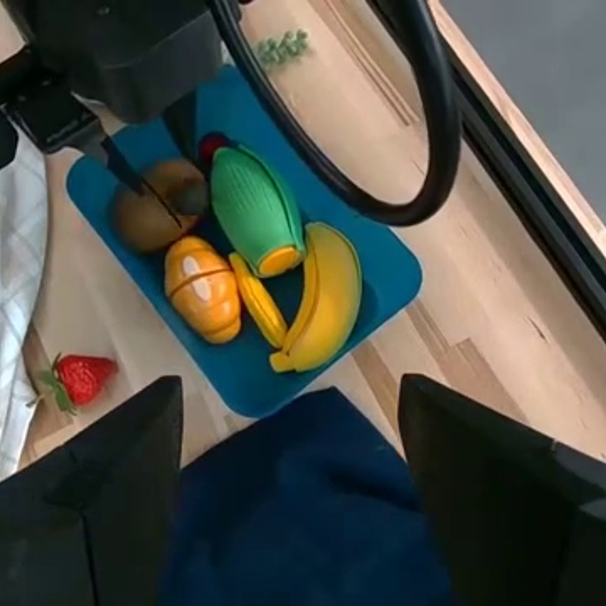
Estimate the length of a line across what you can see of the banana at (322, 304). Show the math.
Physical size ~ 8.9 cm
Edge pixels: (304, 371), (342, 233)
Apparent size = sqrt((342 - 304)**2 + (371 - 233)**2) = 143 px
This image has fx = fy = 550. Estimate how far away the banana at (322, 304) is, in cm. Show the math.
Distance from the camera = focal length * physical size / apparent size = 550 * 8.9 / 143 = 34.2 cm
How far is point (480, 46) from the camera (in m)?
1.328
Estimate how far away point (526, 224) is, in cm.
35.7
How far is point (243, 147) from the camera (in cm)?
35.7
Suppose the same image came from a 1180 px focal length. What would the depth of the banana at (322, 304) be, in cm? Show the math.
Distance from the camera = focal length * physical size / apparent size = 1180 * 8.9 / 143 = 73.4 cm
